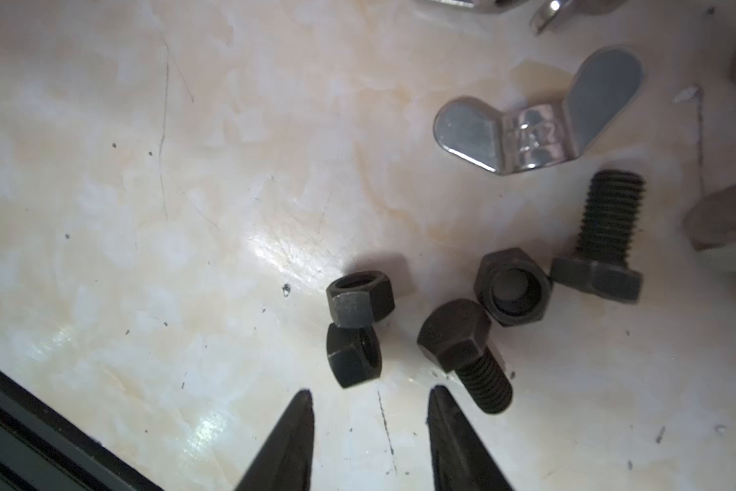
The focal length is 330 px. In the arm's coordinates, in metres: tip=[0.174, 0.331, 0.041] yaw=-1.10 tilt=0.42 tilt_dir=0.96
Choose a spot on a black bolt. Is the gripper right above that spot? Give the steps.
Black bolt: pixel (465, 352)
Going straight down, the gripper lands at: (392, 359)
Gap right in the image ~ 0.026 m
Gap up in the image ~ 0.015 m
Image right, in the arm's axes = (cos(yaw), sin(yaw)) = (cos(-1.10), sin(-1.10)) = (0.454, -0.891)
Image up, in the arm's axes = (-sin(yaw), cos(yaw)) = (0.891, 0.454)
Move = gap right * image right + gap up * image up = 0.026 * (0.454, -0.891) + 0.015 * (0.891, 0.454) = (0.025, -0.016) m
New position = tip + move = (0.174, 0.331) + (0.025, -0.016) = (0.199, 0.315) m
Length of the move = sqrt(0.025**2 + (-0.016)**2) = 0.030 m
Lined up (within 0.02 m)? 0.030 >= 0.02, so no
